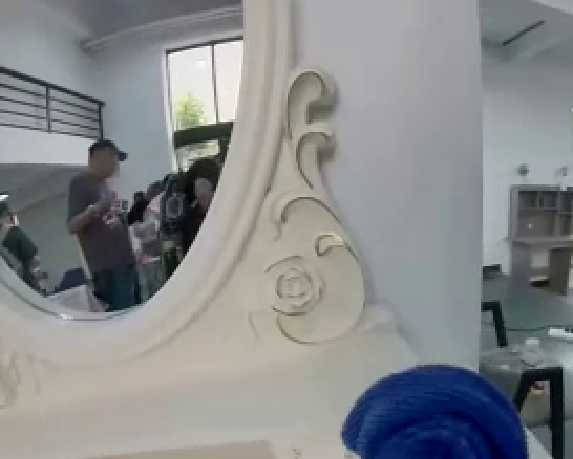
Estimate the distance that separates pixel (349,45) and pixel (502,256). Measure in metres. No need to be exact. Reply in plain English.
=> The segment joining pixel (349,45) and pixel (502,256) has a length of 3.60 metres.
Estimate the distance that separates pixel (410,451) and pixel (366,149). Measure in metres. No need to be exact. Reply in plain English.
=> The segment joining pixel (410,451) and pixel (366,149) has a length of 0.39 metres.
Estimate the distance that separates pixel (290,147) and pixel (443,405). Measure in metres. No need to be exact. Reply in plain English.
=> The segment joining pixel (290,147) and pixel (443,405) has a length of 0.33 metres.
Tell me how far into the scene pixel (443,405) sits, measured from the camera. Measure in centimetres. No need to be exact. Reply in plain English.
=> In this image, the depth of pixel (443,405) is roughly 7 centimetres.
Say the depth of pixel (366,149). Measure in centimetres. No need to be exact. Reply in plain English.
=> In camera coordinates, pixel (366,149) has a depth of 41 centimetres.
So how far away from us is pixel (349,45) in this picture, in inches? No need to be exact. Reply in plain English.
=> The depth of pixel (349,45) is 16 inches.
